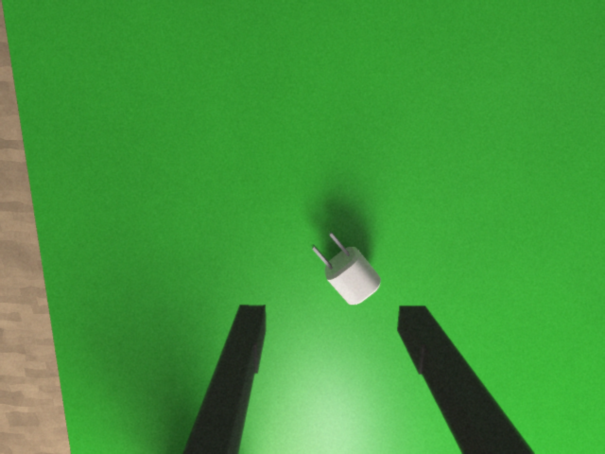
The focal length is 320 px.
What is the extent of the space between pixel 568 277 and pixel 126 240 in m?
0.285

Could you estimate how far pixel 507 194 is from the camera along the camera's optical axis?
7.76 inches

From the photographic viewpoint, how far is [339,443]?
242 millimetres

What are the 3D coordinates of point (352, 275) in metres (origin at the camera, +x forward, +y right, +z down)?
(0.179, 0.028, 0.027)

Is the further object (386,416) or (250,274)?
(386,416)

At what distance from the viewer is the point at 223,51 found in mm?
169

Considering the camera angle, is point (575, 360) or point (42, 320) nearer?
point (575, 360)

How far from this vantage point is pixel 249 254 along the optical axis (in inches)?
7.85

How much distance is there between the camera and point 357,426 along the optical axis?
23.8cm

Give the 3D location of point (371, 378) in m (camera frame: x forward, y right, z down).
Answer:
(0.228, 0.049, 0.108)

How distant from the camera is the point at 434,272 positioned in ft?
0.684

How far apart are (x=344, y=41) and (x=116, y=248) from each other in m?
0.176

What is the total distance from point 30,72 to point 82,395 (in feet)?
0.667

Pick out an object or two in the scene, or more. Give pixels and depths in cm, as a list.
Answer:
- charger (350, 273): 17.9 cm

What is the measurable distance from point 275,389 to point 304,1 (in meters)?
0.239

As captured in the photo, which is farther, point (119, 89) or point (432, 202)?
point (432, 202)

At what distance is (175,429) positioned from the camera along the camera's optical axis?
0.759ft

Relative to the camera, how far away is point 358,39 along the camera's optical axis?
0.171 m
